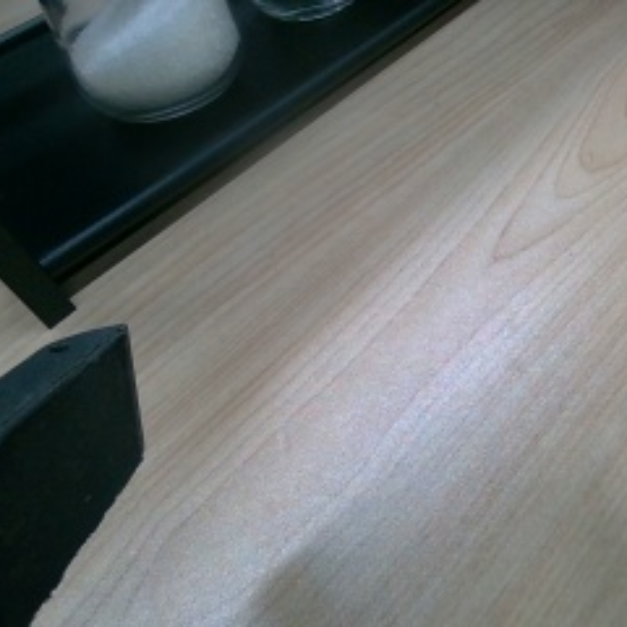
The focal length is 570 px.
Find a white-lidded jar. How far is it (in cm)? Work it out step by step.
Position in the image: (150, 48)
Edges: (69, 61), (233, 61)
Size in pixels = 233 - 69 = 164 px
Physical size ~ 5.9 cm
Distance from the camera = focal length * physical size / size in pixels = 570 * 5.9 / 164 = 20.5 cm
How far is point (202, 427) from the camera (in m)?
0.139
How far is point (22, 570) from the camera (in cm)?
6.2
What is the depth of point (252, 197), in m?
0.195
